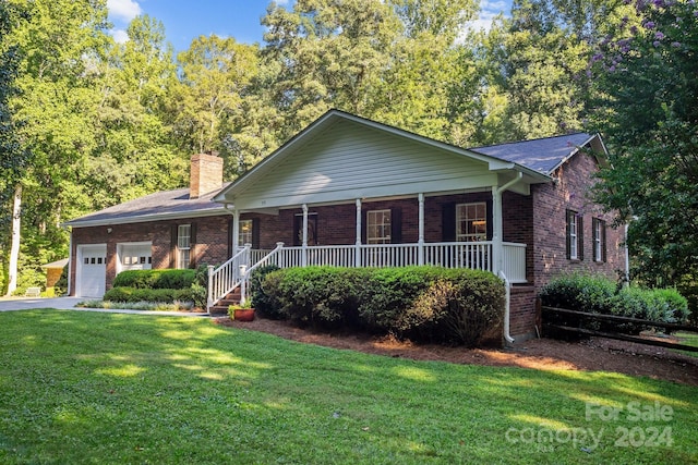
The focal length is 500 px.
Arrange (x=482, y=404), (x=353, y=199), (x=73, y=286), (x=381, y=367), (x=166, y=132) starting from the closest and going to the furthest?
(x=482, y=404), (x=381, y=367), (x=353, y=199), (x=73, y=286), (x=166, y=132)

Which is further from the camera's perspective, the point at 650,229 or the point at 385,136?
the point at 385,136

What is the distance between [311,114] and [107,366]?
2579 cm

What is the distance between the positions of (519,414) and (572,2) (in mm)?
32566

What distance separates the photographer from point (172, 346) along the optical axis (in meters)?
8.54

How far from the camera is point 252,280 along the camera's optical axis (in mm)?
13234

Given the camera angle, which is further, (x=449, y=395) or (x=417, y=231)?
(x=417, y=231)

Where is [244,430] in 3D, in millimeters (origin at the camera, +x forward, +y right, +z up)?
(4359, -908, -1730)

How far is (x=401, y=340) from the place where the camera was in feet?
32.9

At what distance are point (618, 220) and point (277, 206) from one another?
8.89 meters

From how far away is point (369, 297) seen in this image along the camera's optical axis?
10367mm

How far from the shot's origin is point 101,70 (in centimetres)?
2953

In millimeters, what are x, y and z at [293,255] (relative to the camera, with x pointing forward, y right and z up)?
(14109, -1554, -646)

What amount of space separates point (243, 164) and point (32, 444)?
103 feet

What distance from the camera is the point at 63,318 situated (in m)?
11.6

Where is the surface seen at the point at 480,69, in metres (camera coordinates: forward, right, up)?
(32.41, 8.52, 10.60)

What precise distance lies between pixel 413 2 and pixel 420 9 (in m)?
0.73

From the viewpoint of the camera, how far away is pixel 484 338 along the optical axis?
9.69m

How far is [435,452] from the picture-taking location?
405 centimetres

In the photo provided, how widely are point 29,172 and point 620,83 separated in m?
25.6

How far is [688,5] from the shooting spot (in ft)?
26.0

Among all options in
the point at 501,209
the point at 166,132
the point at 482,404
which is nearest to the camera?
the point at 482,404

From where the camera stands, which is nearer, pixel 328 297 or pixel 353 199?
pixel 328 297
